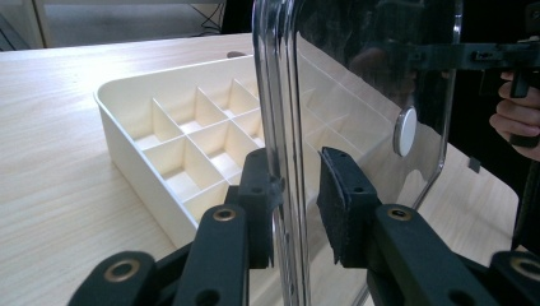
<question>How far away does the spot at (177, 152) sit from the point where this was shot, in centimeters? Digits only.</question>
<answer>27.5</answer>
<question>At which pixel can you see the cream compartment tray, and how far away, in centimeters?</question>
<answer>(136, 130), 30.1 centimetres</answer>
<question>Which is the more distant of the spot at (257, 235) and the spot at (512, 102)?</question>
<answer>spot at (512, 102)</answer>
